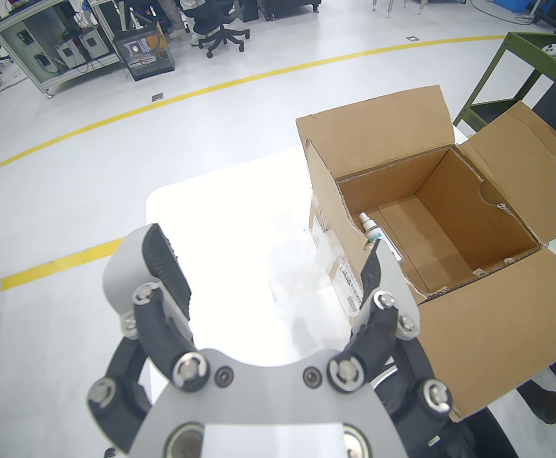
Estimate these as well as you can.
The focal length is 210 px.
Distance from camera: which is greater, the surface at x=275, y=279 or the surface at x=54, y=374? surface at x=54, y=374
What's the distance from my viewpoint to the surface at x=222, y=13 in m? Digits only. 2.04
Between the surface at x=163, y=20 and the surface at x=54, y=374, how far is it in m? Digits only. 3.78
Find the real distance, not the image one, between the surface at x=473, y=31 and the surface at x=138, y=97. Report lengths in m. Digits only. 4.25
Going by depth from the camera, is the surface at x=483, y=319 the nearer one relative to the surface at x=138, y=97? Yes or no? Yes.
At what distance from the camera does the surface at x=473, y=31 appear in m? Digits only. 2.32
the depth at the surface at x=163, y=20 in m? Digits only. 2.45
